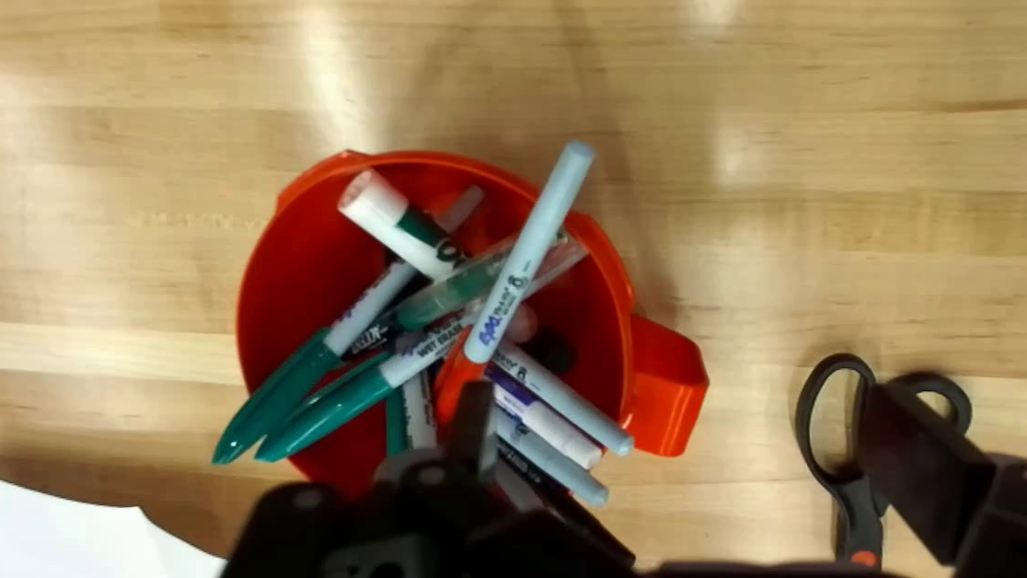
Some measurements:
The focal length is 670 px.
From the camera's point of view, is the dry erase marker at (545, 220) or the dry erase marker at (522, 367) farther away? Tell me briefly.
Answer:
The dry erase marker at (522, 367) is deeper.
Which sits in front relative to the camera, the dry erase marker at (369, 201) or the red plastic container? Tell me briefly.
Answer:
The dry erase marker sits closer.
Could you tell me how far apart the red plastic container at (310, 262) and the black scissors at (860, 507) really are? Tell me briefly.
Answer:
Best guess: 26 centimetres.
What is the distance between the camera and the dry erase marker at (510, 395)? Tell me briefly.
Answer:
24 centimetres, roughly.
